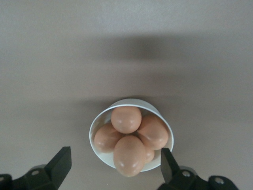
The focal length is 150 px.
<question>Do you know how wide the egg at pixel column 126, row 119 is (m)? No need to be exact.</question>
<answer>0.04 m</answer>
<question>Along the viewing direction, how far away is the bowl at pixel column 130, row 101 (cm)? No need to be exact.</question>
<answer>22 cm</answer>
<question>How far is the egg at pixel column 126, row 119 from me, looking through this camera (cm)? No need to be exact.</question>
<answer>19 cm</answer>
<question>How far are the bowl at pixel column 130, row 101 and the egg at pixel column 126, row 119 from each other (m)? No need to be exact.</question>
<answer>0.03 m</answer>
